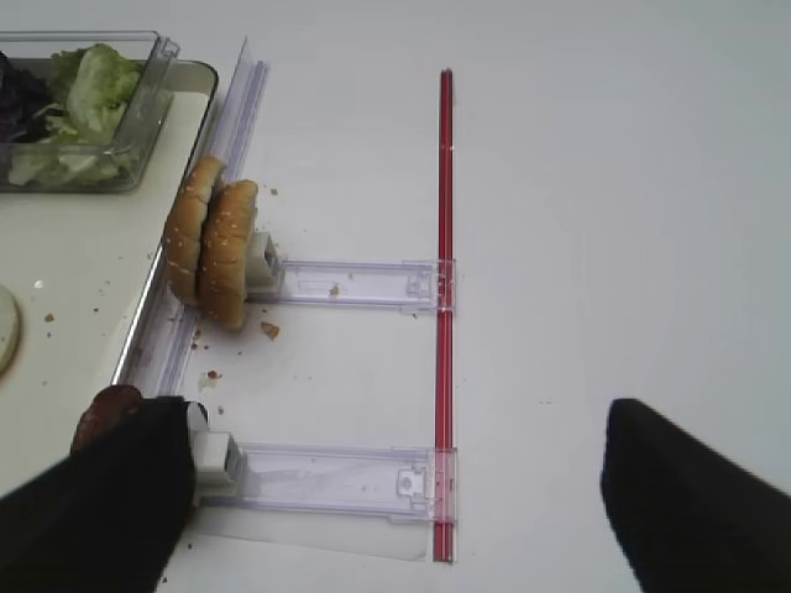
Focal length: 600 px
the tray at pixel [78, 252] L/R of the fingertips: Left.
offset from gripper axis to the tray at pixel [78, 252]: 217 mm to the left / 63 mm down.
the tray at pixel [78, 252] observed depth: 417 mm.
